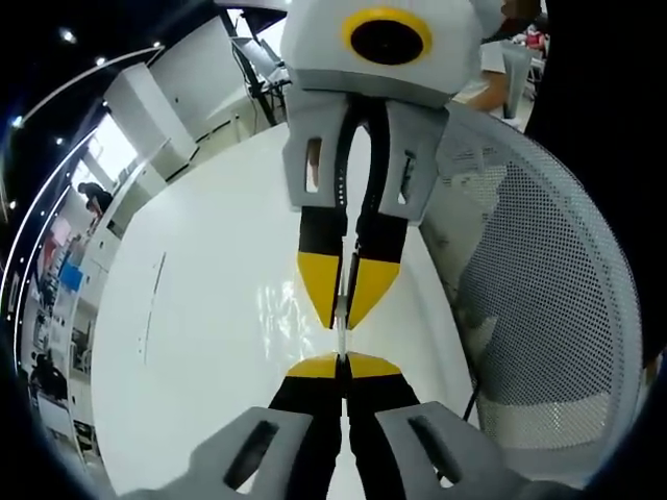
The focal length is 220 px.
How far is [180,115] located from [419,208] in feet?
17.191

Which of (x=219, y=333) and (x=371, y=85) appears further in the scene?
(x=219, y=333)

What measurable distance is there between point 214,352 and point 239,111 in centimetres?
301.0

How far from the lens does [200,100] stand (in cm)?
299.4

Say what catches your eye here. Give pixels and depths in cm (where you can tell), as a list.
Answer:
- mesh chair (542,302)
- clear plastic zip bag (273,302)
- white table (198,313): 31.8 cm

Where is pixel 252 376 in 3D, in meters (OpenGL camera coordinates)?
(-0.112, -0.165, -0.239)

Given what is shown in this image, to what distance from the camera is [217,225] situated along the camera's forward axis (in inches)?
17.03

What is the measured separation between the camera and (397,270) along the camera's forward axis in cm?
11.5

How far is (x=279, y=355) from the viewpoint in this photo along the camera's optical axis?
24.7cm

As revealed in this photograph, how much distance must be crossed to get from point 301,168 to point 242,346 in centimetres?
26.5

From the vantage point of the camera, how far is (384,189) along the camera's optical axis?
105 mm

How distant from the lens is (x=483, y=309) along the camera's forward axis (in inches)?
7.67

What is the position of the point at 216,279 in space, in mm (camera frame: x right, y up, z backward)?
(-217, -52, -347)

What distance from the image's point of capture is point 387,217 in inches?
4.29

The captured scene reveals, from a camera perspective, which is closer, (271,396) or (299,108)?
(299,108)

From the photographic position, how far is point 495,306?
17.7cm

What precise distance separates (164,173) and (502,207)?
14.866 feet

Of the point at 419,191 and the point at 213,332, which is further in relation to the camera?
the point at 213,332
